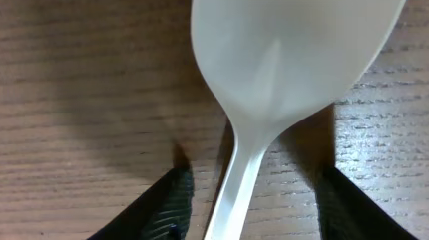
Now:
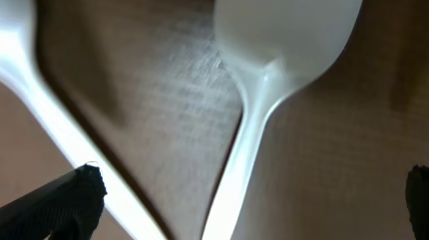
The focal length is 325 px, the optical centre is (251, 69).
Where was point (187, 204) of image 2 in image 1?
out of view
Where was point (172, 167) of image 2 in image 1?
out of view
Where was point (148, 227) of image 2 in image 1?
out of view
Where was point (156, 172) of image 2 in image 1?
out of view
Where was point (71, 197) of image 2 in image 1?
on the gripper
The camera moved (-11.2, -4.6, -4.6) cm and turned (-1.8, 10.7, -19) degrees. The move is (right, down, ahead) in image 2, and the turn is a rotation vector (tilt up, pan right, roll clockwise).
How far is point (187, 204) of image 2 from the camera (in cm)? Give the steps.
Same point in image 1: out of view, so can't triangulate
Depth by eye ≈ 12.9 cm
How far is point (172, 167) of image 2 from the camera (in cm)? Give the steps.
Same point in image 1: out of view, so can't triangulate
Depth by eye ≈ 11.9 cm
